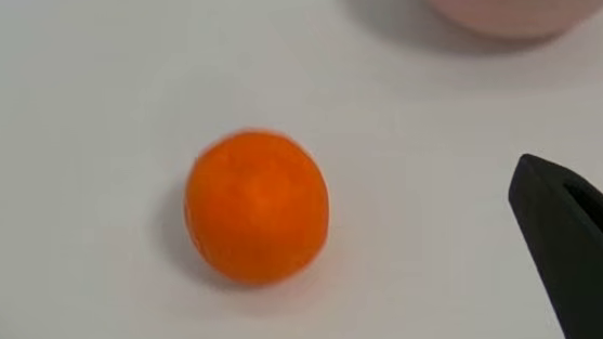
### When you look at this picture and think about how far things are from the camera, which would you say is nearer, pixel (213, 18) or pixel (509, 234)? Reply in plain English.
Pixel (509, 234), it seems.

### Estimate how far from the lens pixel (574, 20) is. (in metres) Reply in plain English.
It's 0.426 m away.

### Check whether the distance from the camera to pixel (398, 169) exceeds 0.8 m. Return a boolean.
false

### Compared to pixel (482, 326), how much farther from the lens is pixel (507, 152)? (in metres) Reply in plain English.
Approximately 0.060 m.

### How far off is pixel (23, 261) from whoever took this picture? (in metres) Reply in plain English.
Its depth is about 0.395 m.

